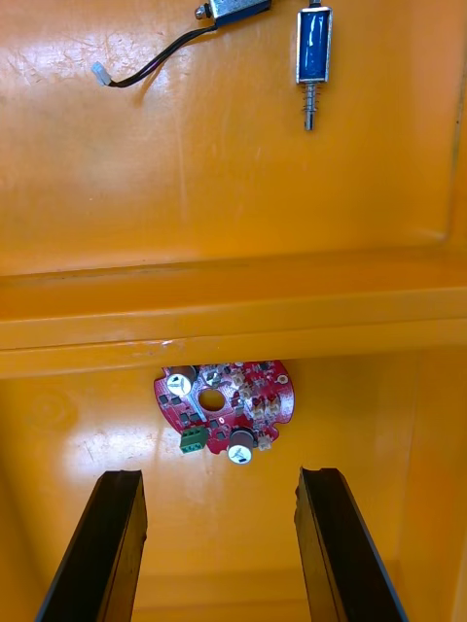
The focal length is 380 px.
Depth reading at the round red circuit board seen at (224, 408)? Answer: 25.3 cm
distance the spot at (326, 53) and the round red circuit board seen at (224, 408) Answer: 20.9 cm
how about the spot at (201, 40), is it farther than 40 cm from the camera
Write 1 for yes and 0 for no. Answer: 0
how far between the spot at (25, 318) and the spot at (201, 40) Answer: 16.2 cm
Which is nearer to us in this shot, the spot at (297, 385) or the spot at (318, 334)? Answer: the spot at (318, 334)
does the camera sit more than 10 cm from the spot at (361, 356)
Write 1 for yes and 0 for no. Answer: 1
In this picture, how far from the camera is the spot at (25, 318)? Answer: 17.6 cm
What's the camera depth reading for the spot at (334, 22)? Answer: 18.9 cm
